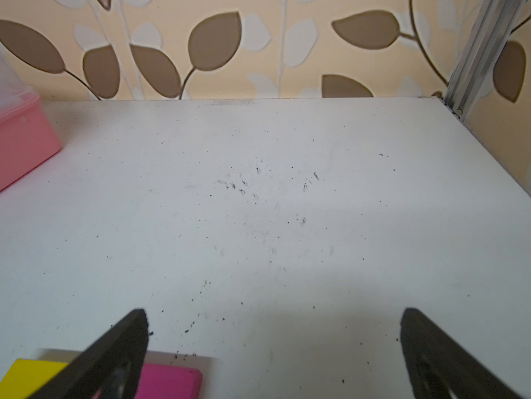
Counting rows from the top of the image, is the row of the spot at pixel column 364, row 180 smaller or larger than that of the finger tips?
The row number is smaller for the spot at pixel column 364, row 180.
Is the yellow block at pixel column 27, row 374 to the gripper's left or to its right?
That's left.
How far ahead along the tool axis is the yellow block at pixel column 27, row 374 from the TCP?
Looks like 1.2 in.
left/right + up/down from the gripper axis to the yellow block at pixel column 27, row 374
Shift 6.1 in to the left and 3.5 in down.
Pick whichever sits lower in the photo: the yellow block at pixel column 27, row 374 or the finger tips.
The yellow block at pixel column 27, row 374 is lower in the photo.
